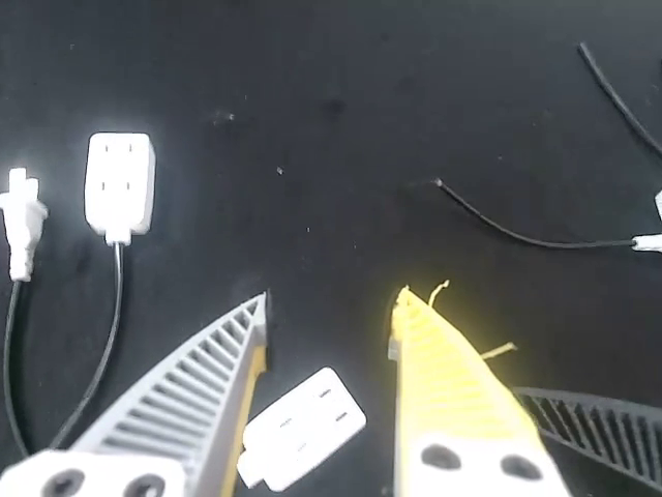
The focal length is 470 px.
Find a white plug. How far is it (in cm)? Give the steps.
Pixel: (120, 157)
Opposite edges: (117, 243), (121, 134)
Size in pixels = sqrt((121 - 117)**2 + (243 - 134)**2) = 109 px
True size ~ 6.2 cm
Depth = focal length * true size / size in pixels = 470 * 6.2 / 109 = 26.7 cm
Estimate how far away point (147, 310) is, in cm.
24.0
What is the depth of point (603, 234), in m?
0.293
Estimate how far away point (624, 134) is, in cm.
33.3
